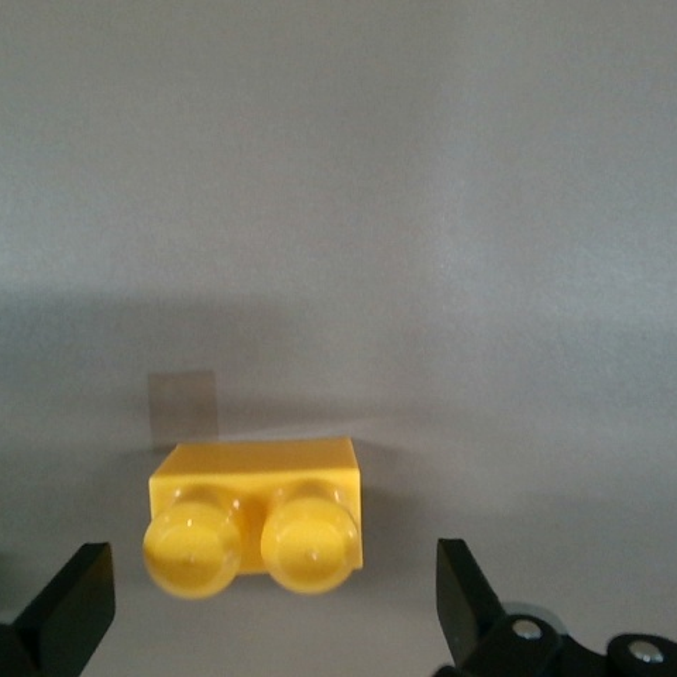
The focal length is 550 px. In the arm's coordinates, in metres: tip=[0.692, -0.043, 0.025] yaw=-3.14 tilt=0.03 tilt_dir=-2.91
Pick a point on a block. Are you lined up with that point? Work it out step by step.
Block: pixel (255, 516)
Going straight down, the gripper lands at: (277, 551)
Error right in the picture ≈ -0.007 m
Error up in the picture ≈ 0.011 m
Picture right, in the arm's axes = (cos(yaw), sin(yaw)) = (cos(-3.14), sin(-3.14)) = (-1.000, -0.002)
Picture up, in the arm's axes = (-sin(yaw), cos(yaw)) = (0.002, -1.000)
Move = error right × picture right + error up × picture up = -0.007 × (-1.000, -0.002) + 0.011 × (0.002, -1.000) = (0.007, -0.011) m
New position = tip + move = (0.692, -0.043) + (0.007, -0.011) = (0.699, -0.054) m
Length of the move = √(0.007² + (-0.011)²) = 0.013 m
Lined up (within 0.02 m)? 0.013 < 0.02, so yes
